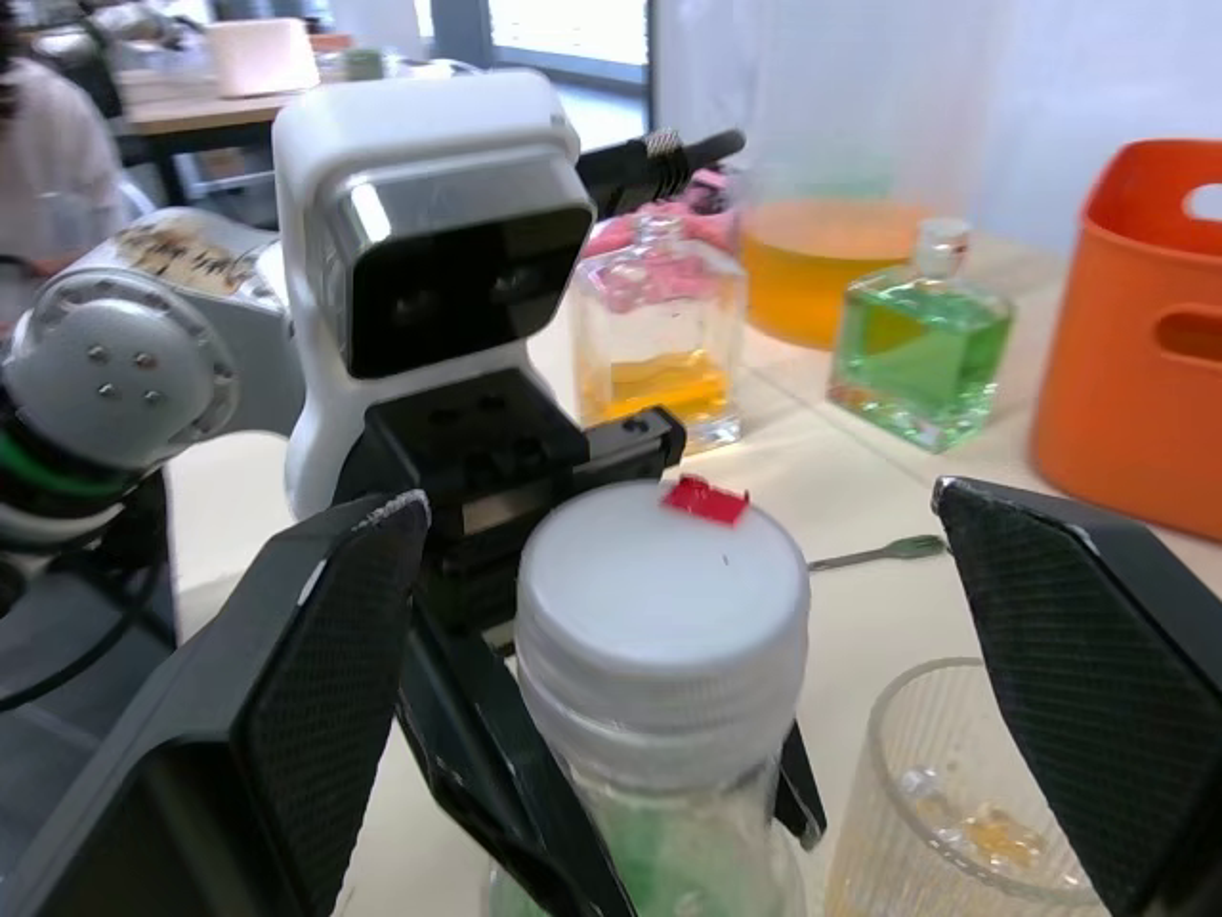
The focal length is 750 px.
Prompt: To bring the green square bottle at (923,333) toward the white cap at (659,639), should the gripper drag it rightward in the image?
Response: no

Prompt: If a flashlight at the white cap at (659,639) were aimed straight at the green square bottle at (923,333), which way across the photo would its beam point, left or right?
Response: right

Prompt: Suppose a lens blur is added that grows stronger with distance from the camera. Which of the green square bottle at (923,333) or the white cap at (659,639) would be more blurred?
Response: the green square bottle

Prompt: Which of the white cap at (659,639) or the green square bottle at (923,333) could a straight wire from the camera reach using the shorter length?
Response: the white cap

